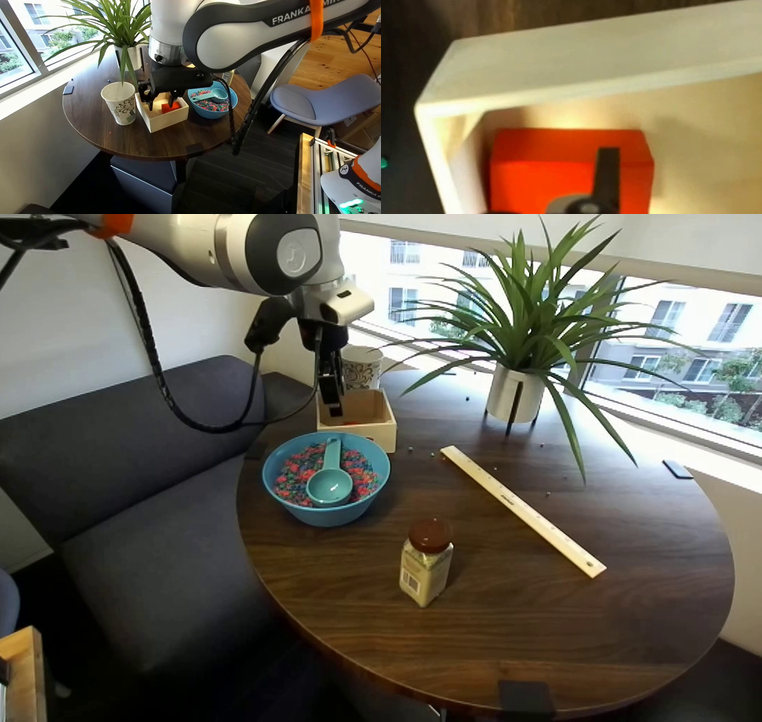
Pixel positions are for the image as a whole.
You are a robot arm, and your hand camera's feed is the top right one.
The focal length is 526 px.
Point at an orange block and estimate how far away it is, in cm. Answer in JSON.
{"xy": [552, 171], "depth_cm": 18.2}
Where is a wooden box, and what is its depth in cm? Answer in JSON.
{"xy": [645, 53], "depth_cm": 15.1}
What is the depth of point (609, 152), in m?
0.158
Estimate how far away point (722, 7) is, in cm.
19.2
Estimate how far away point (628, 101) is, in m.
0.205
